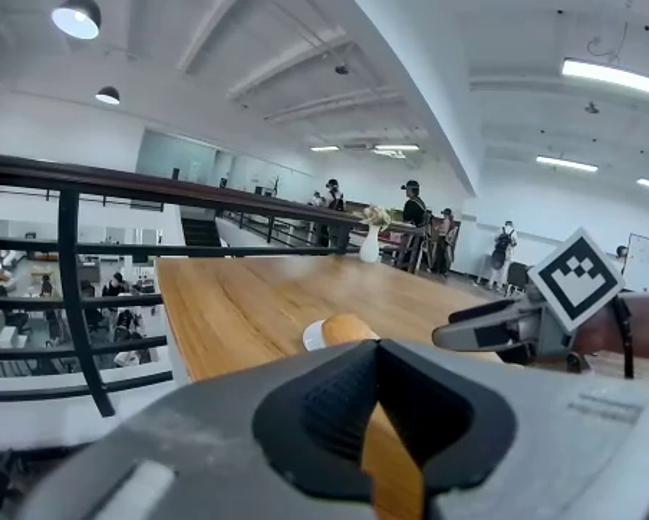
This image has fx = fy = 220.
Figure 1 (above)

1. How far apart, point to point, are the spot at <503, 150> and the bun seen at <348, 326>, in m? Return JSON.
{"value_m": 5.46}
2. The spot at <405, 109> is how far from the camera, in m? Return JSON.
{"value_m": 3.41}
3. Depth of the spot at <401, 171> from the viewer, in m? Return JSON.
{"value_m": 4.85}
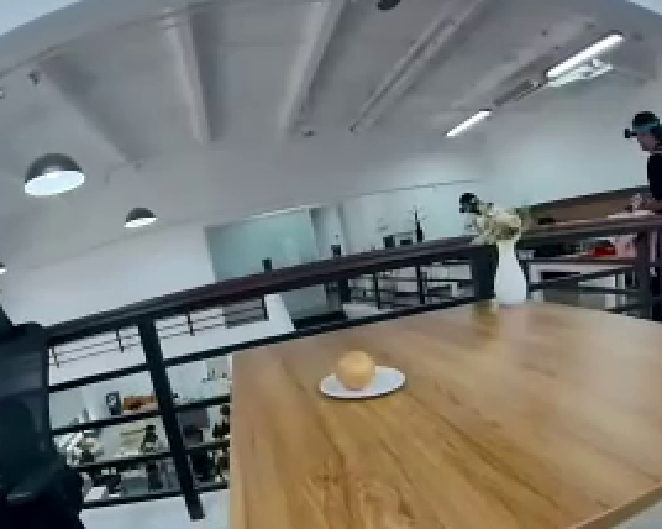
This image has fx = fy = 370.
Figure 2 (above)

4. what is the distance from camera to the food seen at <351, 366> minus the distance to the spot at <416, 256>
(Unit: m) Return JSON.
{"value_m": -0.76}
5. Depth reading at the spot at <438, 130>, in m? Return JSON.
{"value_m": 6.86}
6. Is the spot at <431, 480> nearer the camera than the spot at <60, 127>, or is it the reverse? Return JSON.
{"value": "spot at <431, 480>"}
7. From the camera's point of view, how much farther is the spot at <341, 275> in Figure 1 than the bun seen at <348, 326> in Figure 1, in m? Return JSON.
{"value_m": 0.47}
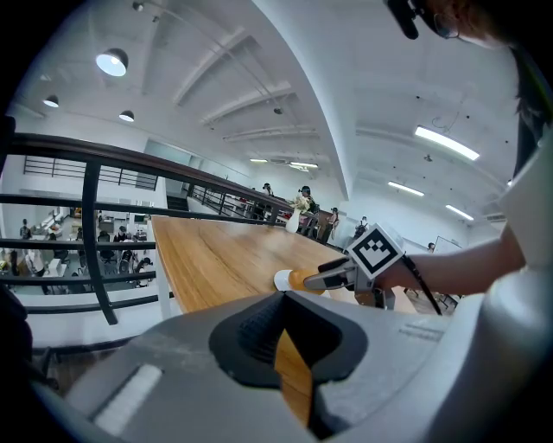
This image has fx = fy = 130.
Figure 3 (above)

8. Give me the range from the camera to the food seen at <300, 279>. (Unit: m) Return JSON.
{"value_m": 0.28}
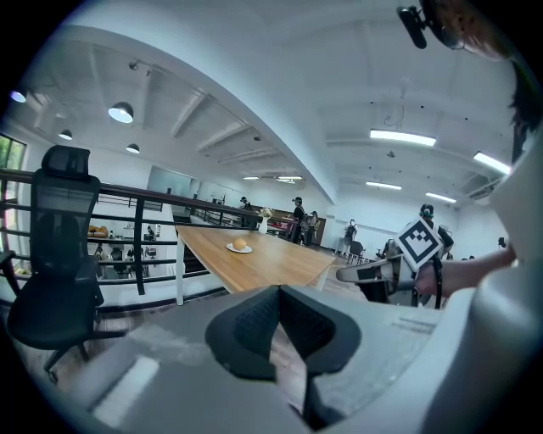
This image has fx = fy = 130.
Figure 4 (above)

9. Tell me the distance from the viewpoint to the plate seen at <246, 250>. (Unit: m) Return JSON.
{"value_m": 0.74}
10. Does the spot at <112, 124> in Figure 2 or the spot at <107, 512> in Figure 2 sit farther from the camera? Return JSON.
{"value": "spot at <112, 124> in Figure 2"}
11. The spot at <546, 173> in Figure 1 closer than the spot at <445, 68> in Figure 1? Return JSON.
{"value": false}
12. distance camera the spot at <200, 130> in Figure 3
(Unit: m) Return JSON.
{"value_m": 4.30}
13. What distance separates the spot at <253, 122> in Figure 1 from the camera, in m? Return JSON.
{"value_m": 5.39}
